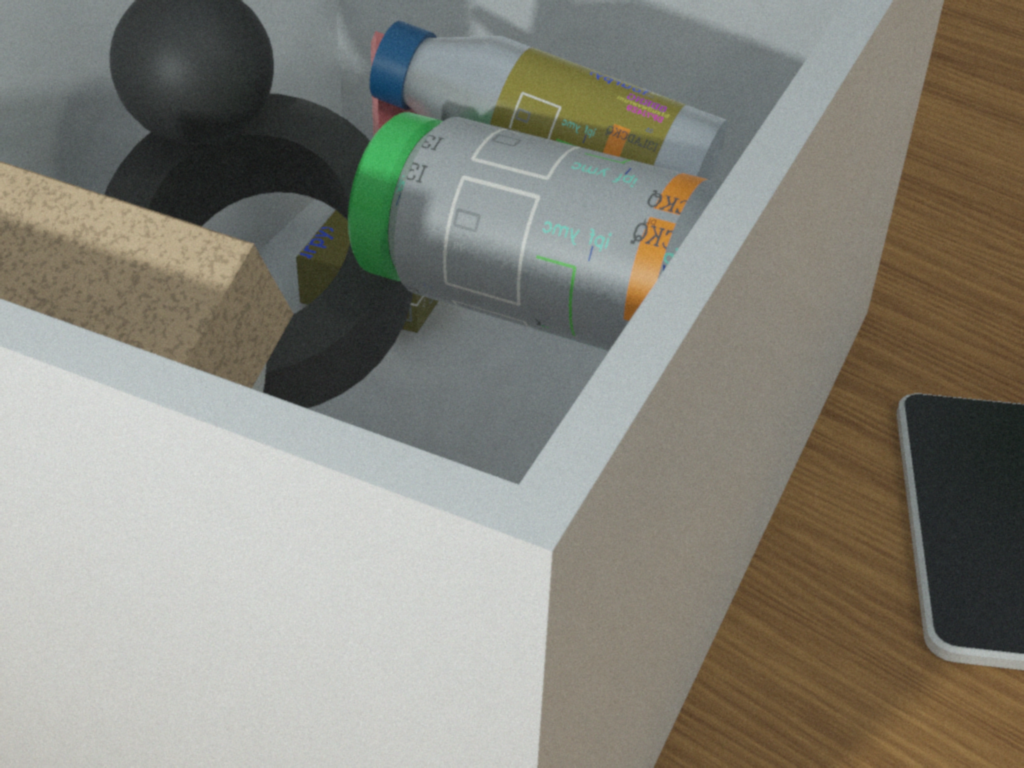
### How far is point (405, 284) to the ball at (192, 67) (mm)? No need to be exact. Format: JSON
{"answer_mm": 102}

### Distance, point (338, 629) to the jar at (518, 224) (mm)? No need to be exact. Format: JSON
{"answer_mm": 162}

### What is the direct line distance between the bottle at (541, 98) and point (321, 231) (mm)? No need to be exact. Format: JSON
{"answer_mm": 211}

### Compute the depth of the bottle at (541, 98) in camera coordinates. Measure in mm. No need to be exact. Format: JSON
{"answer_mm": 492}

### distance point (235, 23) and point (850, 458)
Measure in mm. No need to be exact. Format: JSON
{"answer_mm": 315}

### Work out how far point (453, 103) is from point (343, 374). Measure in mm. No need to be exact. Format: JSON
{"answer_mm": 107}

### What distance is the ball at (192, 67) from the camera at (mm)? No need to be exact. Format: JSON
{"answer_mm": 473}

